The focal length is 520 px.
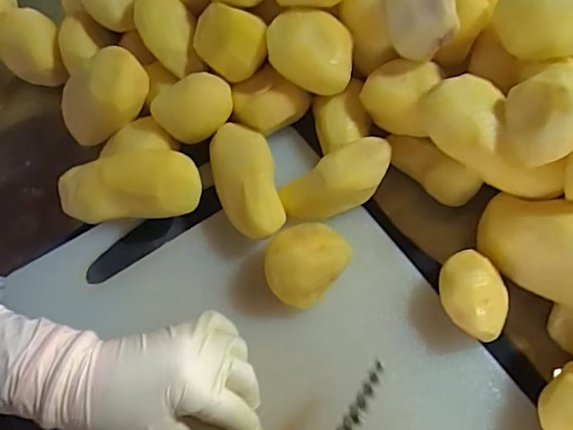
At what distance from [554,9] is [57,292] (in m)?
0.41

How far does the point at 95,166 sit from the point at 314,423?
25.6 centimetres

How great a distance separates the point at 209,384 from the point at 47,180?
0.862 feet

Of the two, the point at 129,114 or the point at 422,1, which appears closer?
the point at 422,1

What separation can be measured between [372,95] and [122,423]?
0.30 metres

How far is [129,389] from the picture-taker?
0.990 feet

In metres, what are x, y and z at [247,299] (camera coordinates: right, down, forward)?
(-0.030, 0.064, 0.402)

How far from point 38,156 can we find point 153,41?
0.15 m

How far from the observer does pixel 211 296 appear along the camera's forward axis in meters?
0.41

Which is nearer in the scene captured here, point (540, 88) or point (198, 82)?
point (540, 88)

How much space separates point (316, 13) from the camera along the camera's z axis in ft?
1.39

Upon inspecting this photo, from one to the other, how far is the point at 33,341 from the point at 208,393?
0.353 ft

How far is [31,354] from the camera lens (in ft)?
1.00

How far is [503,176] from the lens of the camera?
37.8 centimetres

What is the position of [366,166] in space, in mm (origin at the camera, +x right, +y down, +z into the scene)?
(61, -37, 399)

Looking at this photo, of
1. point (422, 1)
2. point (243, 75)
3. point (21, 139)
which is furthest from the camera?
point (21, 139)

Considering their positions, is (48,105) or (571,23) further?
(48,105)

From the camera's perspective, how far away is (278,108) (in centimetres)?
42.8

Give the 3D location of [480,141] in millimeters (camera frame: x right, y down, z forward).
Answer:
(137, -52, 368)

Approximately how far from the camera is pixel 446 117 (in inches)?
15.02

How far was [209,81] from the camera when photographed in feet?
1.38

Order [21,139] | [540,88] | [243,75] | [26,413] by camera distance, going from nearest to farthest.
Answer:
[26,413], [540,88], [243,75], [21,139]

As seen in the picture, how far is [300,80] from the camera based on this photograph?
1.392 ft
